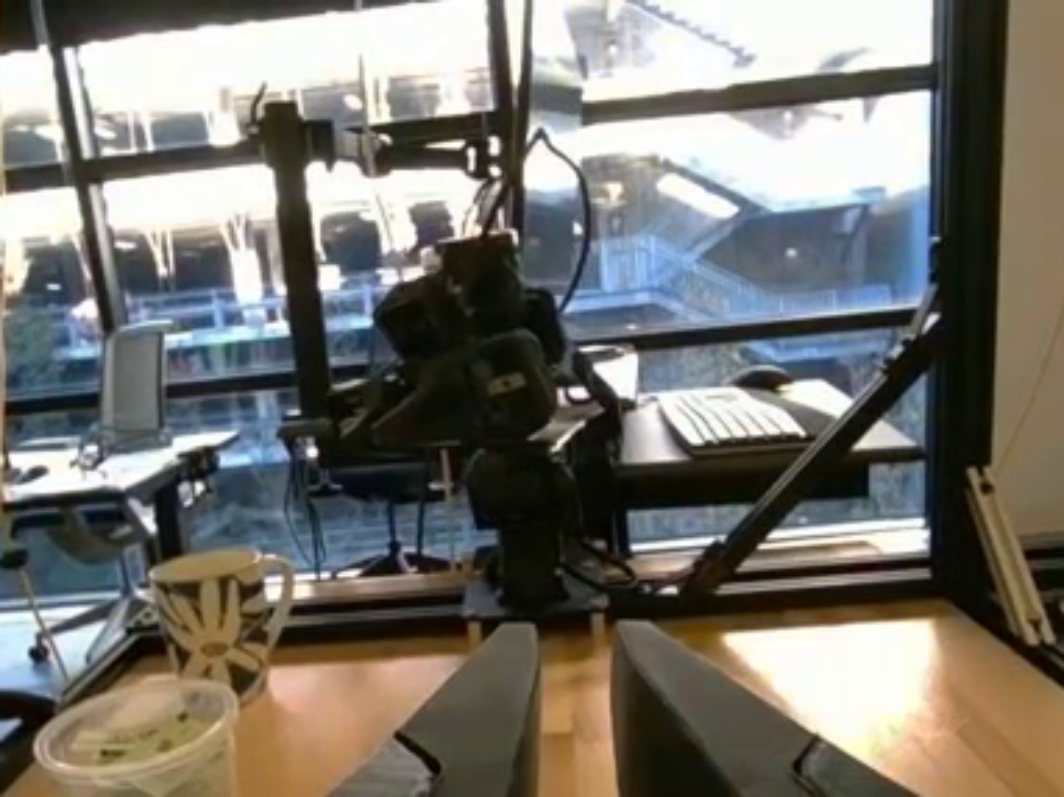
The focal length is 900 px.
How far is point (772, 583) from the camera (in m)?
0.78
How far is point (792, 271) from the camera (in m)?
3.14
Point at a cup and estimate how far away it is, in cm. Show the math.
Position in the image: (221, 617)
Opposite edges: (153, 589), (279, 634)
Size in the image = √((279 − 153)² + (634 − 589)²) = 134 px
Physical size ≈ 10.5 cm
Distance = focal length × physical size ÷ size in the image = 900 × 10.5 ÷ 134 = 70.5 cm
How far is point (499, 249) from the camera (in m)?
0.68
